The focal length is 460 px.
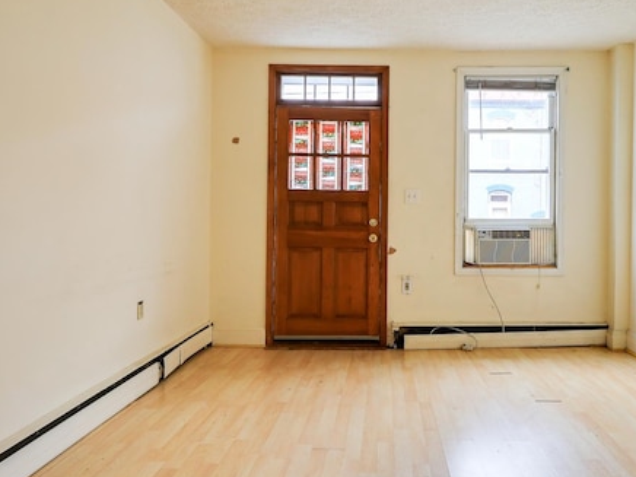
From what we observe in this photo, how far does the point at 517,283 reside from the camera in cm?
383

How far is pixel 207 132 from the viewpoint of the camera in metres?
4.00

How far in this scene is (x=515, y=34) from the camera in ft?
11.1

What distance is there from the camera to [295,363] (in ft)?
11.6

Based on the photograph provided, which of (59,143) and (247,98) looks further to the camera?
(247,98)

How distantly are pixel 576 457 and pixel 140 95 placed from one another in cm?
302

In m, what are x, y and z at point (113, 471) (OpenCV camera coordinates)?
(-0.84, 0.97, 2.07)

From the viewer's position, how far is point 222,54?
403cm

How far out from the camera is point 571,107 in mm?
3718

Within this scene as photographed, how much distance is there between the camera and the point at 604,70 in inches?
144

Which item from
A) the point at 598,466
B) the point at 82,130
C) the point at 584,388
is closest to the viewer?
the point at 598,466

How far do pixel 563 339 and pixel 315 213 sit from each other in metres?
2.38

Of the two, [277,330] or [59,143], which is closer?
[59,143]

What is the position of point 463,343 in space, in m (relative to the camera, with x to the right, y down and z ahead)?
(1.24, 0.89, 3.83)

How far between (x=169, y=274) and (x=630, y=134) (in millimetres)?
3768

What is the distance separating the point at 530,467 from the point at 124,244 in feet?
7.70

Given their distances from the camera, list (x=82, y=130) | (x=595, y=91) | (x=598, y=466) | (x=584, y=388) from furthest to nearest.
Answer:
1. (x=595, y=91)
2. (x=584, y=388)
3. (x=82, y=130)
4. (x=598, y=466)

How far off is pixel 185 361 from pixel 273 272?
0.96 m

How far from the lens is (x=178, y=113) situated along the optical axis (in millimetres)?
3416

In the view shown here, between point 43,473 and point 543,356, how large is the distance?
3.27 m

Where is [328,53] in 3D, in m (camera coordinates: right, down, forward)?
(0.10, -1.59, 3.90)

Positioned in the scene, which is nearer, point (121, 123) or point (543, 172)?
point (121, 123)

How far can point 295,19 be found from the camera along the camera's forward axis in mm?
3300
